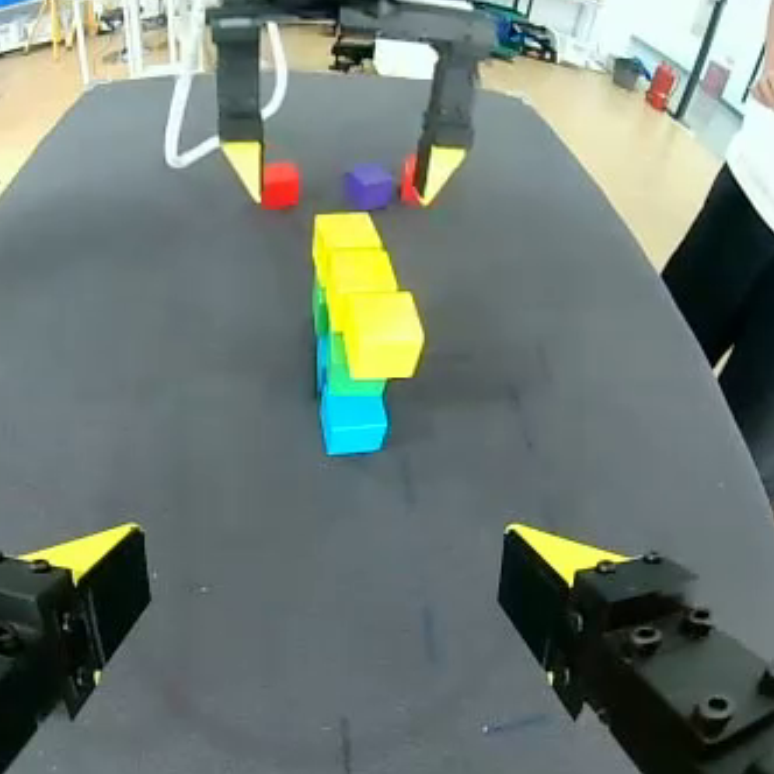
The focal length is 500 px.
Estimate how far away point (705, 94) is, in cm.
297.5
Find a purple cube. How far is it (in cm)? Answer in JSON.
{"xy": [369, 185], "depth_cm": 40.0}
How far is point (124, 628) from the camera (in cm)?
8.8
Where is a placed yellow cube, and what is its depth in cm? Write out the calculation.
Location: (355, 271)
Edges: (327, 291), (397, 291)
Apparent size = 397 - 327 = 70 px
Real size ≈ 3.4 cm
Distance from the camera = focal length * real size / apparent size = 500 * 3.4 / 70 = 24.3 cm
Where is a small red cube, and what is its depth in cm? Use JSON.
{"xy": [283, 178], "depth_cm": 39.8}
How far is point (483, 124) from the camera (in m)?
0.570
